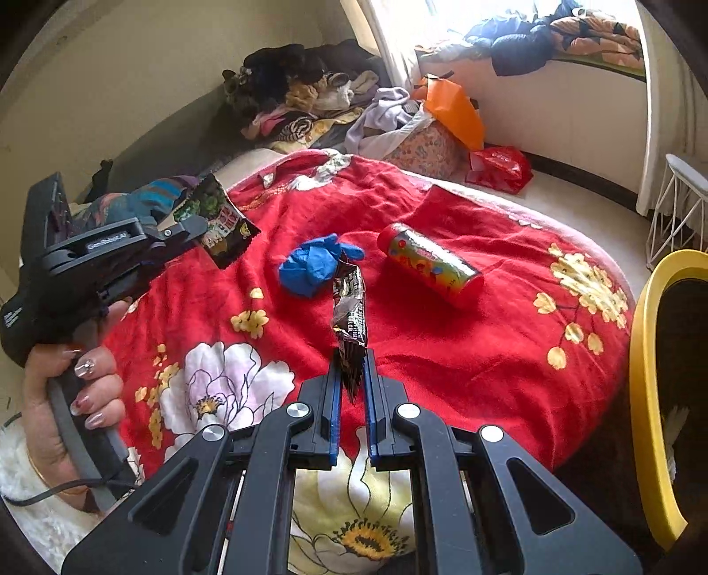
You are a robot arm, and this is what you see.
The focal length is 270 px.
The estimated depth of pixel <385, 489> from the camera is 5 in.
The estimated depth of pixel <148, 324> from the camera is 13 in.
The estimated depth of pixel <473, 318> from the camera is 7 in.
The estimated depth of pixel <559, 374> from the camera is 5 in.
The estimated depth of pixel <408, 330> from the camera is 7 in.
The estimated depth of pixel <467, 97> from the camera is 41 in.
